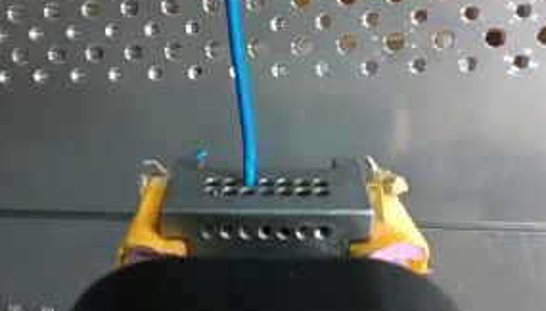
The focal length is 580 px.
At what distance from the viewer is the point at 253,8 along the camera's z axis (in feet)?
0.93

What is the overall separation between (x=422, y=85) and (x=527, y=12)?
53 mm

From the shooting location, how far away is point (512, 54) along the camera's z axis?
26.0cm

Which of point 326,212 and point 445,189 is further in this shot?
point 445,189

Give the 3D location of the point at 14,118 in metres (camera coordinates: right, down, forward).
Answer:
(-0.131, -0.019, 0.294)

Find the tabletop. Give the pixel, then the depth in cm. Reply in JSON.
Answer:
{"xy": [4, 135], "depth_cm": 29.6}

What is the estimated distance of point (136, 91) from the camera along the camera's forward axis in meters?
0.28

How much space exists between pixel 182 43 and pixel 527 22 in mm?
156

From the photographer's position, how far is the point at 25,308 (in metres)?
0.31

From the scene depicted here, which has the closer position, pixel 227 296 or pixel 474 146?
pixel 227 296

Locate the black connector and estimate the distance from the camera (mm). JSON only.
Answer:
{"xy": [263, 200], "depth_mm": 118}

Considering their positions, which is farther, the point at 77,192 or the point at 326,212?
the point at 77,192

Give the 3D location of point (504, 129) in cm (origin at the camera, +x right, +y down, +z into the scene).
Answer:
(10.6, -1.2, 26.6)

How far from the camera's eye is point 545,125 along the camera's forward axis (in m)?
0.26

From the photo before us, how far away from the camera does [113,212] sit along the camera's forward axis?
29.0 centimetres

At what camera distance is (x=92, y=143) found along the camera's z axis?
0.940ft

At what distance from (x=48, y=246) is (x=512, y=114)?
0.24m

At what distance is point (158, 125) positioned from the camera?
27.8cm

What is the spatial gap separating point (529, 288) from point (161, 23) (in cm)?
21.7
